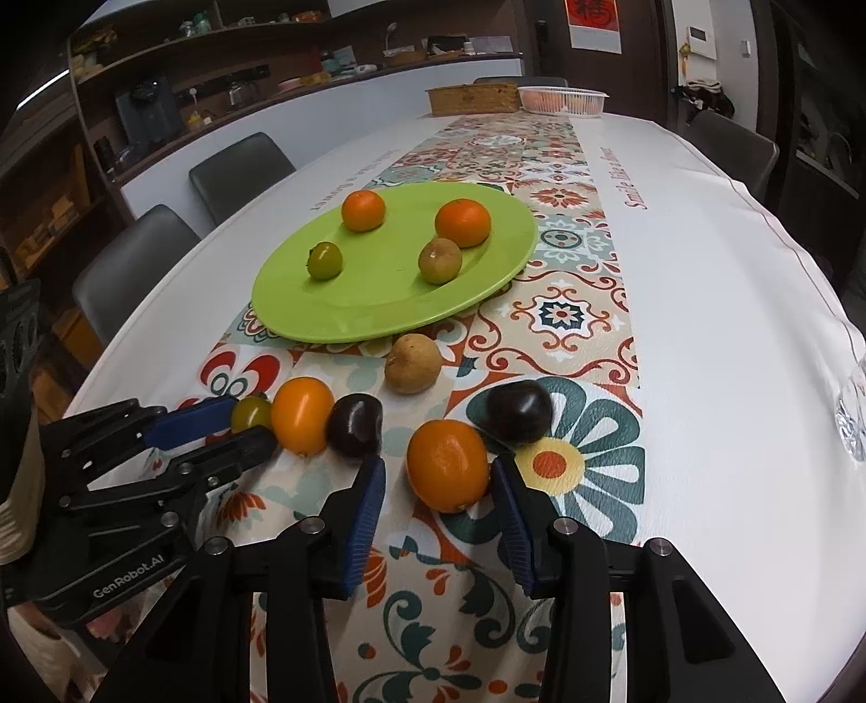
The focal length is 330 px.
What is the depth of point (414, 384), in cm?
15.0
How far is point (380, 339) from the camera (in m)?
0.189
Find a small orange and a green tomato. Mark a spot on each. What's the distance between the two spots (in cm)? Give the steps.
Small orange: at (448, 465), depth ≈ 10.9 cm
Green tomato: at (251, 413), depth ≈ 14.3 cm
Gap across the image ≈ 9.4 cm
Depth gap = 14.3 - 10.9 = 3.4 cm
Straight-line distance = √(gap across the image² + depth gap²) = √(9.4² + 3.4²) = 10.0 cm
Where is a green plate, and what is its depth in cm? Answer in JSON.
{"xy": [368, 308], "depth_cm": 19.5}
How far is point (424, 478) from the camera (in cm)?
11.1
